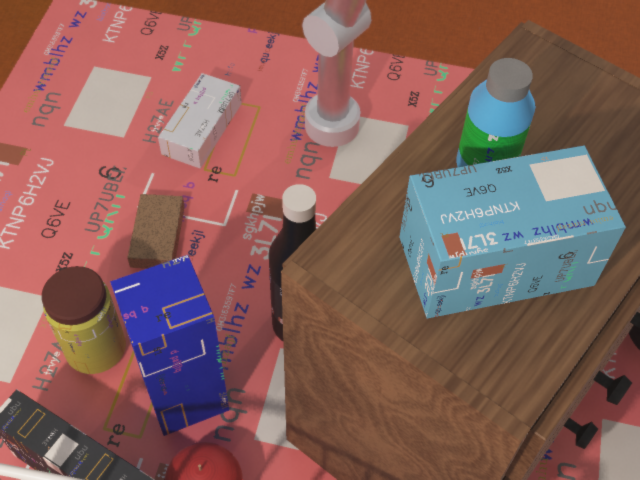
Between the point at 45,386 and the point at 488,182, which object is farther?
the point at 45,386

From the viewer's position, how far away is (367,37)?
7.842 feet

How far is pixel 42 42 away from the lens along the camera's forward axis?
1.222 meters

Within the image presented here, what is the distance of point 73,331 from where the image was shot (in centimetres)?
86.6

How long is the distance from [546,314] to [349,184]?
500 millimetres

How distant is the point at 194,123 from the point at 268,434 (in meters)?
0.401

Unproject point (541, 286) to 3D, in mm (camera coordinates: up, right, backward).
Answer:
(-32, 154, -623)

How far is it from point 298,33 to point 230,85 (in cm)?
130.7

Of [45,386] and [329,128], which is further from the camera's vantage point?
[329,128]

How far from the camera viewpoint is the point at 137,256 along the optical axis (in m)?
1.008

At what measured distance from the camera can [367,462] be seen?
0.799 metres

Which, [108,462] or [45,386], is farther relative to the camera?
[45,386]

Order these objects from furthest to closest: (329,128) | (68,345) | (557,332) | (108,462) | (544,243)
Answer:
(329,128), (68,345), (108,462), (557,332), (544,243)

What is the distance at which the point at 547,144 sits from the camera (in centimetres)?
71.4

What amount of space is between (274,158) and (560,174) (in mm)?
563

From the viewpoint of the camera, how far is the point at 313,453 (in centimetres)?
88.6

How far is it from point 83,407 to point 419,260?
0.472 meters

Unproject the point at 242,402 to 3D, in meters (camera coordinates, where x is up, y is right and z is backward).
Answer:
(-0.170, -0.081, -0.937)

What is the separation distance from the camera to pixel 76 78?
118.6cm

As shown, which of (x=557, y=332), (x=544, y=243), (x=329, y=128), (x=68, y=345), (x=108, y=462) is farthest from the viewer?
(x=329, y=128)

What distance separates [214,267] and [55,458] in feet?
0.985

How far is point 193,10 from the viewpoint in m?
2.435

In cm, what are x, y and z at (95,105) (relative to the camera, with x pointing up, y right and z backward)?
(17.4, -29.0, -116.1)
